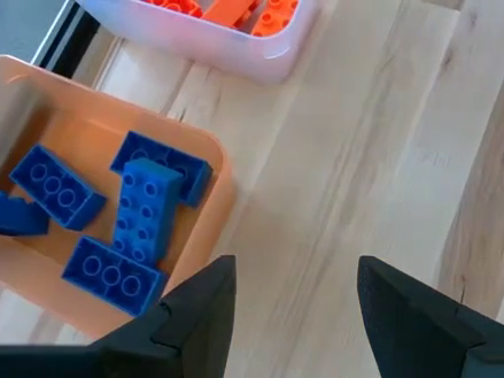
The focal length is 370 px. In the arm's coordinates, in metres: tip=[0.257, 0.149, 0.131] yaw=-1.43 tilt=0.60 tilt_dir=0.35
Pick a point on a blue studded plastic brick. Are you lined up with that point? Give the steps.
Blue studded plastic brick: at (68, 199)
Where the gripper would land if lowered vertically: (317, 289)
Gap right in the image ≈ -0.175 m
Gap up in the image ≈ 0.064 m
Image right, in the arm's axes = (cos(yaw), sin(yaw)) = (cos(-1.43), sin(-1.43)) = (0.140, -0.990)
Image up, in the arm's axes = (-sin(yaw), cos(yaw)) = (0.990, 0.140)
Move = gap right × image right + gap up × image up = -0.175 × (0.140, -0.990) + 0.064 × (0.990, 0.140) = (0.039, 0.182) m
New position = tip + move = (0.257, 0.149) + (0.039, 0.182) = (0.296, 0.331) m
Distance to move = √(0.039² + 0.182²) = 0.186 m
Lined up (within 0.02 m)? 0.186 ≥ 0.02, so no
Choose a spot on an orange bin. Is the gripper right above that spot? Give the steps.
Orange bin: at (22, 107)
Where the gripper would land if lowered vertically: (317, 289)
Gap right in the image ≈ -0.216 m
Gap up in the image ≈ 0.136 m
Image right, in the arm's axes = (cos(yaw), sin(yaw)) = (cos(-1.43), sin(-1.43)) = (0.140, -0.990)
Image up, in the arm's axes = (-sin(yaw), cos(yaw)) = (0.990, 0.140)
Move = gap right × image right + gap up × image up = -0.216 × (0.140, -0.990) + 0.136 × (0.990, 0.140) = (0.104, 0.233) m
New position = tip + move = (0.257, 0.149) + (0.104, 0.233) = (0.361, 0.382) m
Distance to move = √(0.104² + 0.233²) = 0.255 m
Lined up (within 0.02 m)? 0.255 ≥ 0.02, so no
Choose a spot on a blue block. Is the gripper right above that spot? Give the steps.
Blue block: at (122, 282)
Where the gripper would land if lowered vertically: (317, 289)
Gap right in the image ≈ -0.130 m
Gap up in the image ≈ 0.005 m
Image right, in the arm's axes = (cos(yaw), sin(yaw)) = (cos(-1.43), sin(-1.43)) = (0.140, -0.990)
Image up, in the arm's axes = (-sin(yaw), cos(yaw)) = (0.990, 0.140)
Move = gap right × image right + gap up × image up = -0.130 × (0.140, -0.990) + 0.005 × (0.990, 0.140) = (-0.013, 0.129) m
New position = tip + move = (0.257, 0.149) + (-0.013, 0.129) = (0.244, 0.278) m
Distance to move = √((-0.013)² + 0.129²) = 0.130 m
Lined up (within 0.02 m)? 0.130 ≥ 0.02, so no
